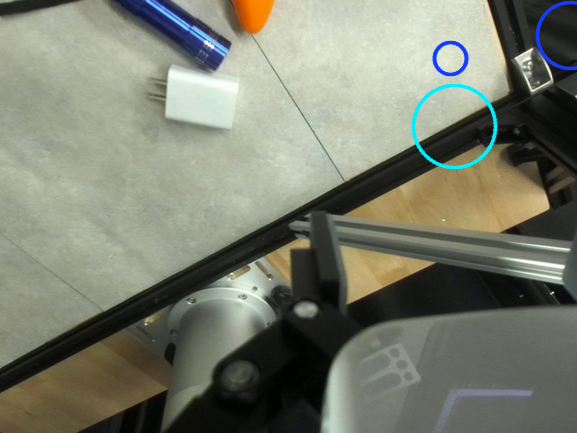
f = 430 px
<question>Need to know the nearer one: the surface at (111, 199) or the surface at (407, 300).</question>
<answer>Comparing how far the surface at (111, 199) and the surface at (407, 300) are from the camera, the nearer is the surface at (111, 199).</answer>
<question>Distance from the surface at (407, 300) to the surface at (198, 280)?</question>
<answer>The real-world distance between the surface at (198, 280) and the surface at (407, 300) is approximately 27.4 cm.</answer>
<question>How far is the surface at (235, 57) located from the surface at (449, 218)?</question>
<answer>The real-world distance between the surface at (235, 57) and the surface at (449, 218) is approximately 26.0 cm.</answer>
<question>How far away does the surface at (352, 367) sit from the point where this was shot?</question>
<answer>From where the picture was taken, the surface at (352, 367) is about 7.5 cm away.</answer>
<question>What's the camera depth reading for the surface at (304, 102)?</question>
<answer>From the look of it, the surface at (304, 102) is 35.9 cm from the camera.</answer>
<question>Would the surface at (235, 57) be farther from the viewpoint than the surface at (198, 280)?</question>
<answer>Nope</answer>
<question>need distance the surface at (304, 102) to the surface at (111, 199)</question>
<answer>The distance separating the surface at (304, 102) and the surface at (111, 199) is roughly 19.7 cm.</answer>
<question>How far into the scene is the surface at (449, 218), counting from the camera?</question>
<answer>The depth of the surface at (449, 218) is 43.7 cm.</answer>
